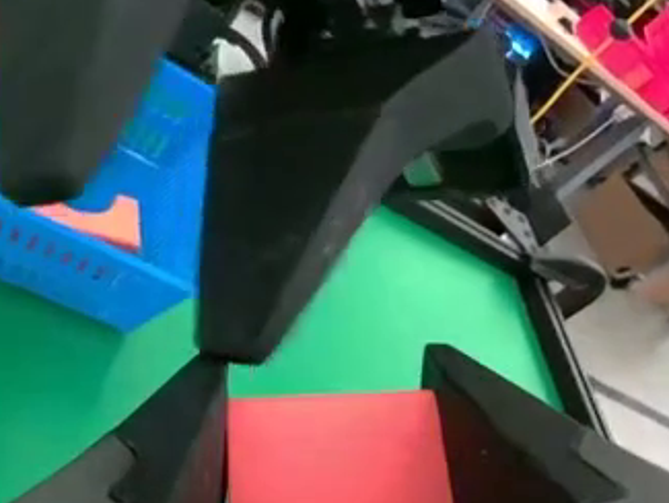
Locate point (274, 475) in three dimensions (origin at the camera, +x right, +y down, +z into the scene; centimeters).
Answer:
(-0.9, 3.3, 9.7)

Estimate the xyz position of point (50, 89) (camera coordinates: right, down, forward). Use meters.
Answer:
(-0.032, -0.018, 0.072)

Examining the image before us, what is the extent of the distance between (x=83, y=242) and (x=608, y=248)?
132.48 inches

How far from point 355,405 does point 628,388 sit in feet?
9.15

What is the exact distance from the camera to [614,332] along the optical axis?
9.450 ft

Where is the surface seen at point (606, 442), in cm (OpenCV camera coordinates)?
(2.9, 2.1, 7.6)

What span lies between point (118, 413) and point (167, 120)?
169 mm

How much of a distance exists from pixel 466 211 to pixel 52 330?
15.82 inches

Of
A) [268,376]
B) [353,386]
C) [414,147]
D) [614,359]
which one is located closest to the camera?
[414,147]

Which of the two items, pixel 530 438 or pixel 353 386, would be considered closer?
pixel 530 438

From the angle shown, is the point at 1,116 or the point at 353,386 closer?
the point at 1,116

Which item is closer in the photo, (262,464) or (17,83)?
(17,83)

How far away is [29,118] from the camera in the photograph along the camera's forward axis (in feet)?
0.24

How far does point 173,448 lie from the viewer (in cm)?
6.8

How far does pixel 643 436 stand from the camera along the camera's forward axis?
8.059ft

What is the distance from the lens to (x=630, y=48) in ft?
7.63

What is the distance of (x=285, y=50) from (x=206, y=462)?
0.10 meters

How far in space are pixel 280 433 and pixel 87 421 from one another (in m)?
0.19

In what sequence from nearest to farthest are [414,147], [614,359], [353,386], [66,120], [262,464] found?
[66,120] < [262,464] < [414,147] < [353,386] < [614,359]

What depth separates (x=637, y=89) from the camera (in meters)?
2.38

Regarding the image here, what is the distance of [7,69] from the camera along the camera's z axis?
0.07 m

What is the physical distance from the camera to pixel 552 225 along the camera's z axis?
9.266 feet

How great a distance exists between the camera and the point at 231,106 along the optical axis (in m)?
0.14
